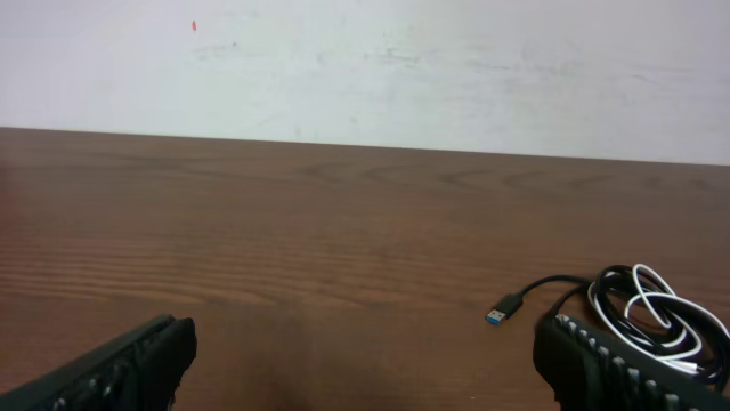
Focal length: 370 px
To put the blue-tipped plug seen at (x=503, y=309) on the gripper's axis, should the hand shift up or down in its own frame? You'd move down.
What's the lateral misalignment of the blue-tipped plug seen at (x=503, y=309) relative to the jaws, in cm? It's 11.9 cm to the right.
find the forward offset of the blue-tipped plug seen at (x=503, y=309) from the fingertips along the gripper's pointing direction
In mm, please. 181 mm in the pointing direction.
